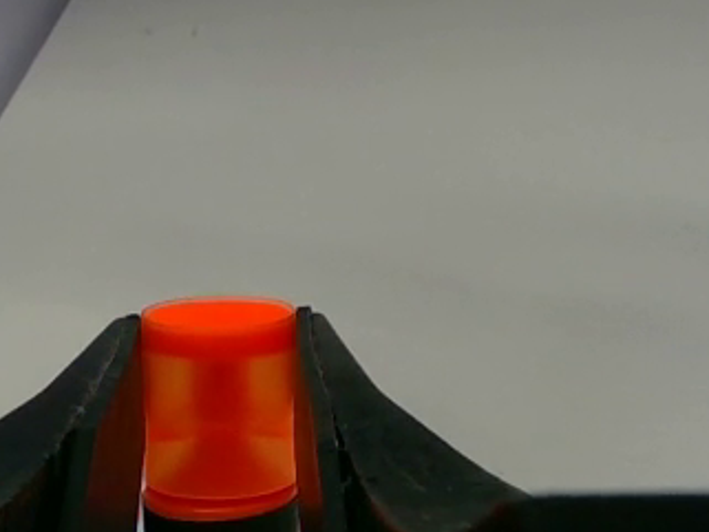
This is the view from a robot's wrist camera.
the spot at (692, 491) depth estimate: 0.34 m
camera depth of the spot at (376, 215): 0.47 m
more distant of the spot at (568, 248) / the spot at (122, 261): the spot at (122, 261)
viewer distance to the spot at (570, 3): 0.49 m
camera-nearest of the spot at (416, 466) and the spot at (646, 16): the spot at (416, 466)
